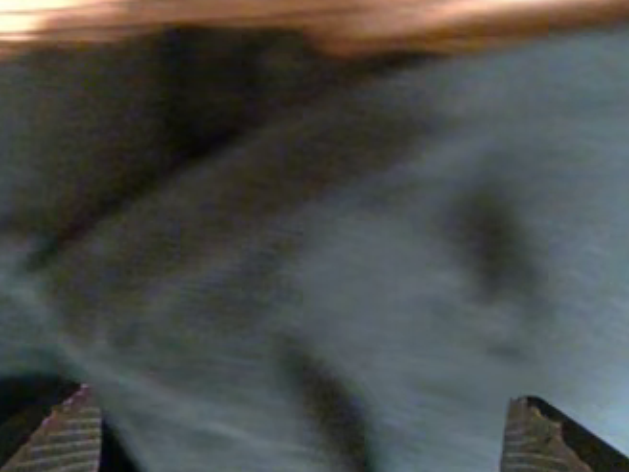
1. What lateral offset separates the black garment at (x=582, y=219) from the gripper's fingertips, in centimeters?
To line the gripper up with the black garment, it needs to move 5.7 cm right.
2. Self-check: in my camera frame, up or down to aim at the black garment?
As shown by the wrist cam, the gripper reaches the black garment in aim by moving up.
3. Is the black garment beyond where the jaws end up after a 8 cm advance along their pointing direction?
No.
